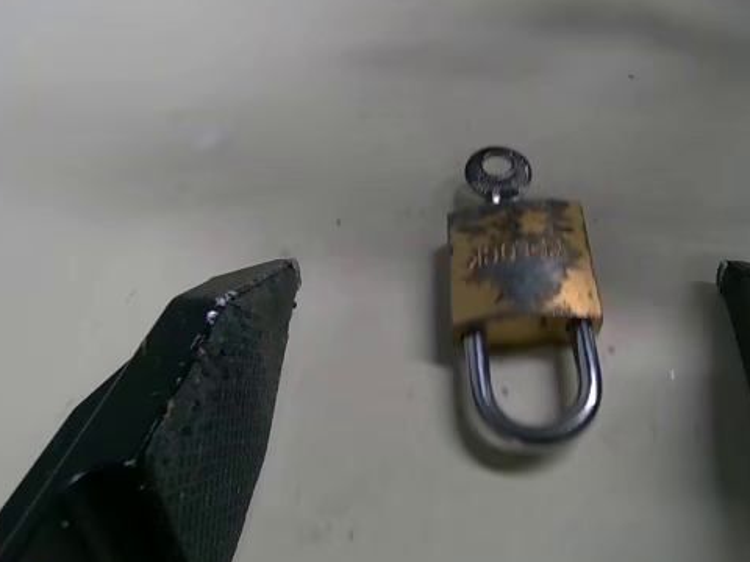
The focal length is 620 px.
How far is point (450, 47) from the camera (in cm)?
14.3
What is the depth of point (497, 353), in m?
0.10
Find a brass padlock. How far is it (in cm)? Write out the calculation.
Pixel: (521, 255)
Opposite edges: (452, 298), (598, 292)
Size in the image = sqrt((598 - 452)^2 + (298 - 292)^2) = 146 px
True size: about 2.1 cm
Distance = focal length * true size / size in the image = 620 * 2.1 / 146 = 8.9 cm
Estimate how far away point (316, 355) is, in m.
0.10
